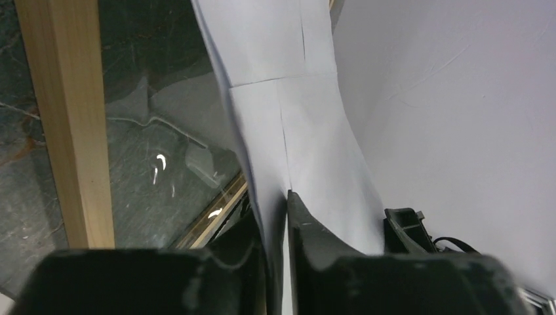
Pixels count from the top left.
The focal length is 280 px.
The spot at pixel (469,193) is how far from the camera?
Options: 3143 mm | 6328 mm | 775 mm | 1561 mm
775 mm
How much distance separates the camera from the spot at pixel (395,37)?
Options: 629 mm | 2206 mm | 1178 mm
629 mm
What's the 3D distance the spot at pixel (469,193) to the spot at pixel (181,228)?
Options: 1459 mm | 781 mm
781 mm
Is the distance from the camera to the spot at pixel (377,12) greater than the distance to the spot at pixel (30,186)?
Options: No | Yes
Yes
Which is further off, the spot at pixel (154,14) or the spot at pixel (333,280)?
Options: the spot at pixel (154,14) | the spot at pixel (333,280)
the spot at pixel (154,14)
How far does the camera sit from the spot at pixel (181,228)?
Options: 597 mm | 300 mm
300 mm
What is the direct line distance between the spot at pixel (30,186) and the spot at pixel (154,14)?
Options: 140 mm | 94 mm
94 mm
